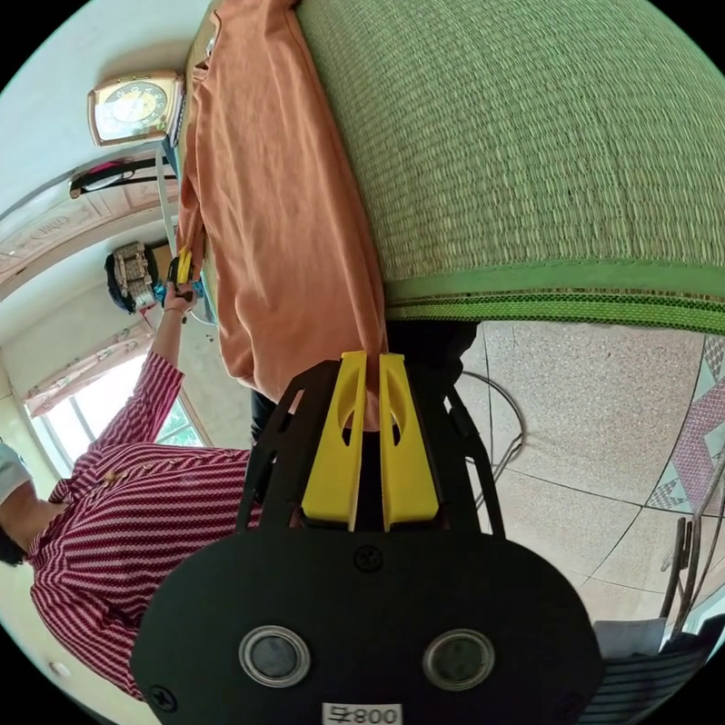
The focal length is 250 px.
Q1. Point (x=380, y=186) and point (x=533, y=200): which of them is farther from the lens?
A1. point (x=380, y=186)

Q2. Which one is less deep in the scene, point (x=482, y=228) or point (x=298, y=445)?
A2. point (x=298, y=445)

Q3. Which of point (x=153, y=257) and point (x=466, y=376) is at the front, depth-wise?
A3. point (x=466, y=376)

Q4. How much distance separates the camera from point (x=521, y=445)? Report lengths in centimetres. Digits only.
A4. 61.1

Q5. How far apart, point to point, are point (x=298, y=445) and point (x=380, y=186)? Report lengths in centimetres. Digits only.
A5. 14.9

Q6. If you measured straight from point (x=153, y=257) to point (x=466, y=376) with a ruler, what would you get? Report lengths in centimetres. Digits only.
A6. 215.3

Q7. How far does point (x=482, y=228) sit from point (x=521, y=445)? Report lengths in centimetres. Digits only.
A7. 71.0

